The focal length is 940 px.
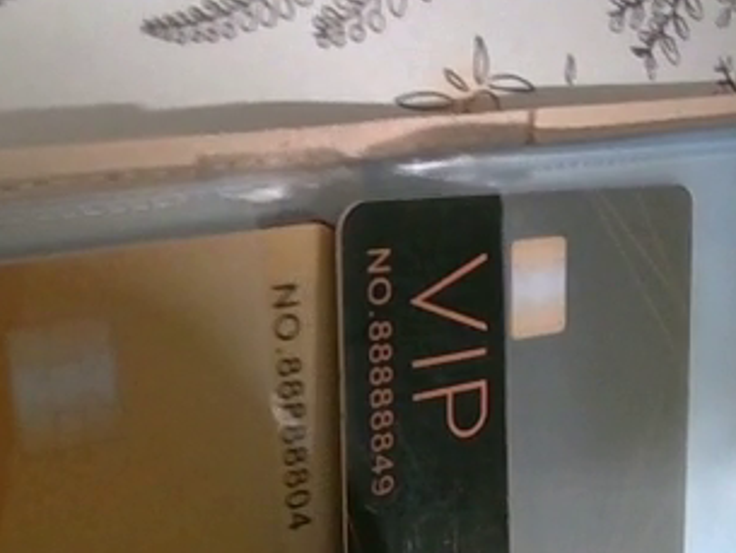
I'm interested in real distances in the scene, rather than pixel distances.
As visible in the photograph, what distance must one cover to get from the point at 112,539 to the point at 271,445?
17mm

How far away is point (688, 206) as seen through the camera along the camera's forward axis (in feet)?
0.408

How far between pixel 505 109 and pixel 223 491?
55mm

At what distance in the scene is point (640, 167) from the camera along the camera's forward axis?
118 mm

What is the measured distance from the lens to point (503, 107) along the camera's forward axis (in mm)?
113

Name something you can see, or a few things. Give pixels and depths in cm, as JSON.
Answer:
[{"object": "open tan leather-like card holder", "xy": [196, 148], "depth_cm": 9.2}, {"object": "dark grey plastic VIP card", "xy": [425, 370], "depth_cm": 9.7}]

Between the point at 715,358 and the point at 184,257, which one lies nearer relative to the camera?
the point at 184,257

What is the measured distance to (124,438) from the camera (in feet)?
0.280

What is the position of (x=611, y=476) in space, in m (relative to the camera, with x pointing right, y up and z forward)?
(0.031, -0.026, 0.120)

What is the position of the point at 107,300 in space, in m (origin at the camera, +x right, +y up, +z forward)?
(-0.023, -0.002, 0.084)

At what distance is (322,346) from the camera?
0.094 metres

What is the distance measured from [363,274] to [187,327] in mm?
18

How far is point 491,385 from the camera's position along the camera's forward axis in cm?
10.2

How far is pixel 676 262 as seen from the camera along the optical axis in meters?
0.124

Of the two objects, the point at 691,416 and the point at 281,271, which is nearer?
the point at 281,271

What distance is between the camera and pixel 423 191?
0.329ft

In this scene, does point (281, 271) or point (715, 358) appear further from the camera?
point (715, 358)
